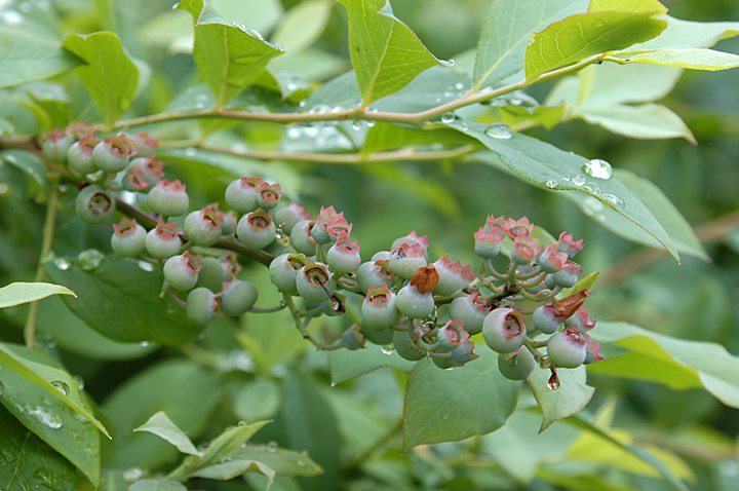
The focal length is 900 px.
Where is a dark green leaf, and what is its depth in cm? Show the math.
Location: (123, 301)
Opposite edges: (47, 266), (197, 336)
Apparent size = √((197 − 47)² + (336 − 266)²) = 166 px
True size ≈ 4.2 cm
Depth = focal length × true size / apparent size = 900 × 4.2 / 166 = 22.8 cm
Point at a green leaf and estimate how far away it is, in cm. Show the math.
Location: (561, 177)
Opposite edges: (455, 121), (678, 255)
Apparent size = √((678 − 455)² + (255 − 121)²) = 260 px
True size ≈ 5.8 cm
Depth = focal length × true size / apparent size = 900 × 5.8 / 260 = 20.1 cm
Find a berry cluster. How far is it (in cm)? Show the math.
Location: (338, 265)
Opposite edges: (42, 150), (596, 343)
Apparent size = √((596 − 42)² + (343 − 150)²) = 587 px
True size ≈ 12.4 cm
Depth = focal length × true size / apparent size = 900 × 12.4 / 587 = 19.0 cm
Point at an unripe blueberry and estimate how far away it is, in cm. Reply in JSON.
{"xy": [504, 330], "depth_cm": 17.5}
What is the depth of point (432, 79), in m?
0.250
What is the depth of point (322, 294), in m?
0.188
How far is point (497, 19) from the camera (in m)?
0.227
